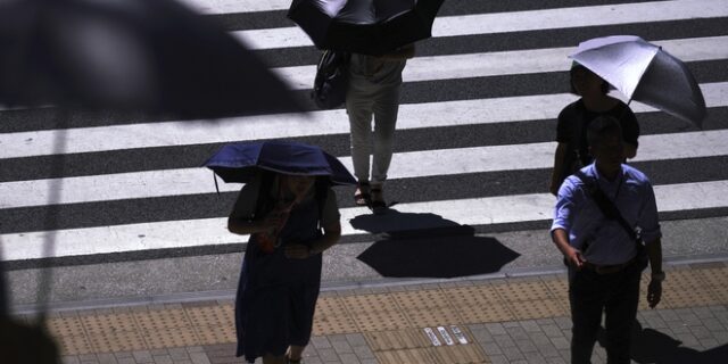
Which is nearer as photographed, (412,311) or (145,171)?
(412,311)

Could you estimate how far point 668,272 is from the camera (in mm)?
16846

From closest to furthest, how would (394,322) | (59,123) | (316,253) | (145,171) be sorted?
(59,123)
(316,253)
(394,322)
(145,171)

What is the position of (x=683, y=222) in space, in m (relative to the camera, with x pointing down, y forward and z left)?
(0.31, 18.46, -2.44)

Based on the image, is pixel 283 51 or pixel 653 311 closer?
pixel 653 311

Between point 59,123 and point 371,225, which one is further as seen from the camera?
point 371,225

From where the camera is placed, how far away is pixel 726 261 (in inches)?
677

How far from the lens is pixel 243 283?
13188mm

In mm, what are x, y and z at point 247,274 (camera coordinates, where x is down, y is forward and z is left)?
(505, 13134, 635)

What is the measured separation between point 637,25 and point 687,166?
3544 mm

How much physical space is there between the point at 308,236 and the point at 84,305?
3.33 meters

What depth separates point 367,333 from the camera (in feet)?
50.2

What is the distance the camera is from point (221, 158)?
41.6ft

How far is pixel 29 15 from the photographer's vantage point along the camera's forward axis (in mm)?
6041

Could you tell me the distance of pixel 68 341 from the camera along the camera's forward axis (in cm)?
1514

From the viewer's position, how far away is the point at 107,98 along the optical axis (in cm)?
585

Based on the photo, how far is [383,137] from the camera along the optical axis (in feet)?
60.4

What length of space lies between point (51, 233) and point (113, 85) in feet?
19.7

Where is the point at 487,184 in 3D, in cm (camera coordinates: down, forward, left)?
(2, 1931, -99)

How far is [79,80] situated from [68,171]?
44.7 ft

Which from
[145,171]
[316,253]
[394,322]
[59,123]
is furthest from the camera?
[145,171]

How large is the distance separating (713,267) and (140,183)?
15.8 feet

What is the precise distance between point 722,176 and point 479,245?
284 cm
